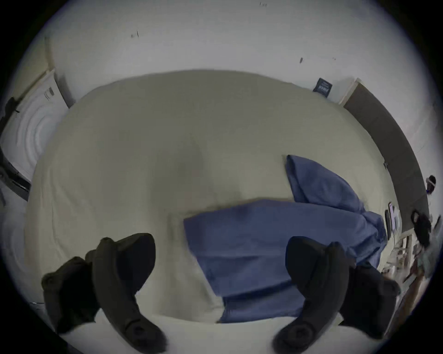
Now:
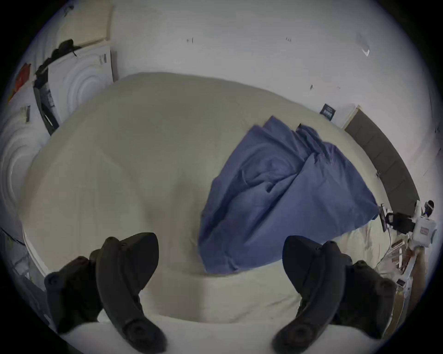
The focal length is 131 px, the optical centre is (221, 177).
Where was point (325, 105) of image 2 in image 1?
[320, 80]
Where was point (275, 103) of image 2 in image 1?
[257, 93]
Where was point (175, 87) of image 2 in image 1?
[116, 111]
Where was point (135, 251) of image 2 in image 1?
on the gripper
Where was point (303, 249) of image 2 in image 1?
on the gripper
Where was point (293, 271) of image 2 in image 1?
on the gripper
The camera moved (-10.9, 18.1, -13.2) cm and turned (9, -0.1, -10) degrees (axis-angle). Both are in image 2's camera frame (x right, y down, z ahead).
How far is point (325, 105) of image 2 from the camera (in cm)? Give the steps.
In image 1: (320, 80)
Lens distortion: too large to triangulate
Depth ≈ 82.8 cm
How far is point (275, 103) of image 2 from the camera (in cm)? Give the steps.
In image 1: (257, 93)
Lens distortion: too large to triangulate
Depth ≈ 61.3 cm
